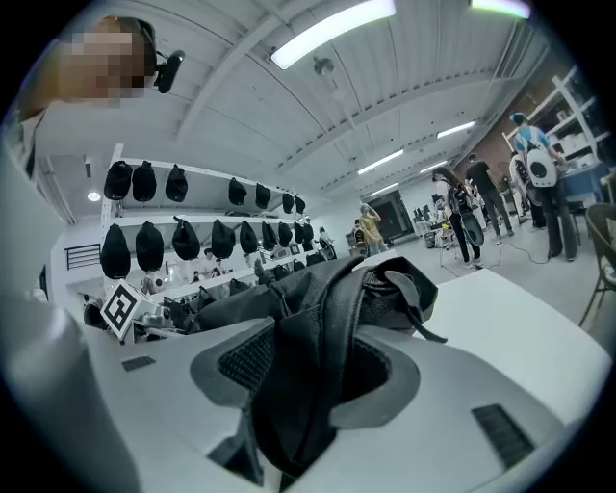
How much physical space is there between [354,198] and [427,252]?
2851mm

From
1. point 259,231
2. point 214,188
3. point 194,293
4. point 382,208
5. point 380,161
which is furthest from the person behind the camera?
point 382,208

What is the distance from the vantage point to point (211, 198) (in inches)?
50.26

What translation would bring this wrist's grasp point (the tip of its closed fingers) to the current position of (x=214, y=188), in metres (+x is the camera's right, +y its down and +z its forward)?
(-0.842, -0.596, 1.037)

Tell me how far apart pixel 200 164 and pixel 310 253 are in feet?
7.383

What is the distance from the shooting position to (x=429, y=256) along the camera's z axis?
8.736ft

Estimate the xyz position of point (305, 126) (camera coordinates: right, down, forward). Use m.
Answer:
(-0.017, -1.926, 1.916)

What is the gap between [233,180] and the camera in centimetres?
108.1

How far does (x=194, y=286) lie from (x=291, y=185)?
3.440 meters

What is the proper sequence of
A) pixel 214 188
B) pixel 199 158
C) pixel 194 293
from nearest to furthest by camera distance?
pixel 194 293
pixel 214 188
pixel 199 158

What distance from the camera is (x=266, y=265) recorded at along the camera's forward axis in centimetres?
117.9

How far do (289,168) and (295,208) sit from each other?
1164 mm

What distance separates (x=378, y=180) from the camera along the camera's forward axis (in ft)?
15.387

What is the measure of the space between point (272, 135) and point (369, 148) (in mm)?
2349

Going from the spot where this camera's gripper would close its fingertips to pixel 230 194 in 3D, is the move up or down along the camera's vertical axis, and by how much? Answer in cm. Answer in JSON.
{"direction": "up", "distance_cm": 48.9}

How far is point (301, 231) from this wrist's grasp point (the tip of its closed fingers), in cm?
159.9

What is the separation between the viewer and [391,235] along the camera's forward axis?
16.494ft

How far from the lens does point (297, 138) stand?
2.124m

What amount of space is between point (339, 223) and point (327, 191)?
1.179 metres

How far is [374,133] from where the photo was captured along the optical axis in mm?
2399

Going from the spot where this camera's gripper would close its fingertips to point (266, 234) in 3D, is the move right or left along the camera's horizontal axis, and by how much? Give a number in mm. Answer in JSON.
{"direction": "left", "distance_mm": 352}

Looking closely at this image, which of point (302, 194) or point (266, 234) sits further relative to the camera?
point (302, 194)

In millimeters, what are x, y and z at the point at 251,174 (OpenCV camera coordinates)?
(-1117, -1476, 2660)

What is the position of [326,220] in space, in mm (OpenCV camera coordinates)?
(698, -949, 4942)

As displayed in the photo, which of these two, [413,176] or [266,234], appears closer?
[266,234]

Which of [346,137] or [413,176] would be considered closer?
[346,137]

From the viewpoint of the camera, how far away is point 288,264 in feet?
4.893
